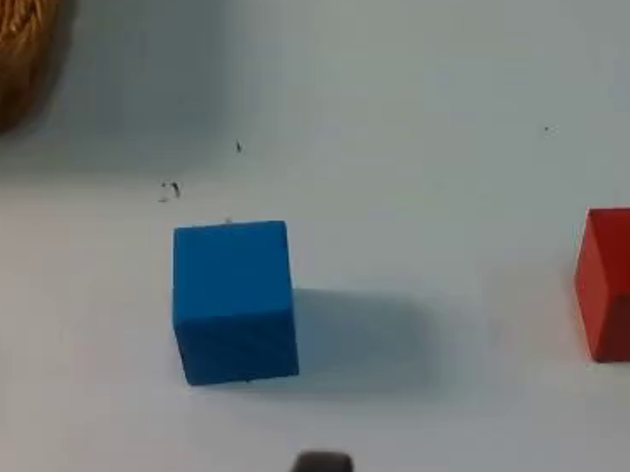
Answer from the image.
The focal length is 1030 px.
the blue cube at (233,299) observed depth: 432 millimetres
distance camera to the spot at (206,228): 459 millimetres
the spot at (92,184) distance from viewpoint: 552 millimetres
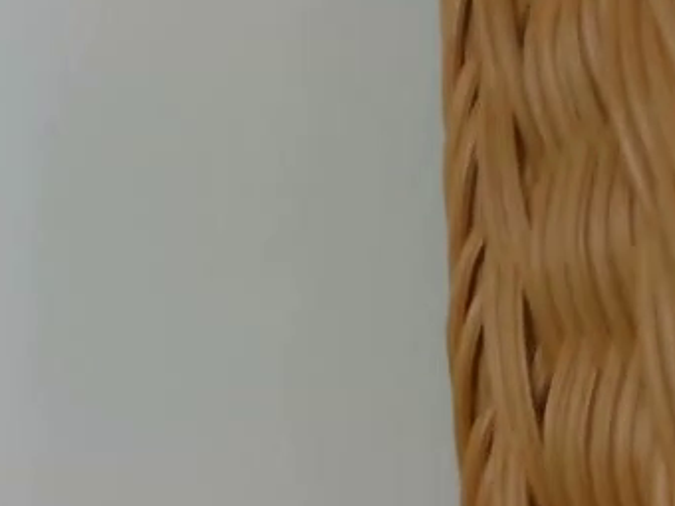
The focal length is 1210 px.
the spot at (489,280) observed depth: 152 millimetres
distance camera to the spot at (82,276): 190 millimetres
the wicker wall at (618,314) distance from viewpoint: 127 millimetres
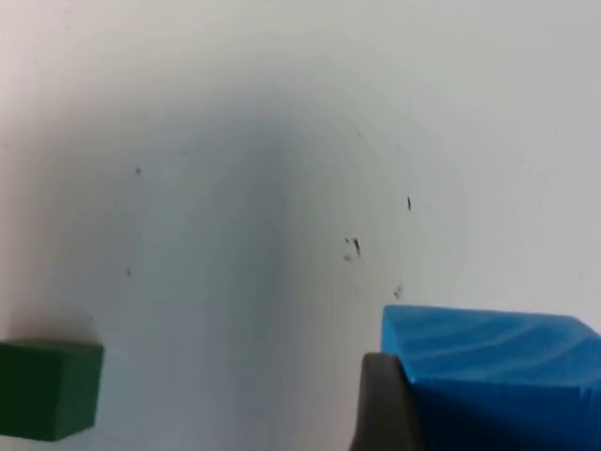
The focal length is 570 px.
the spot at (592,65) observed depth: 352 millimetres
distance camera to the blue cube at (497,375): 111 millimetres
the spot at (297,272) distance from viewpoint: 355 millimetres
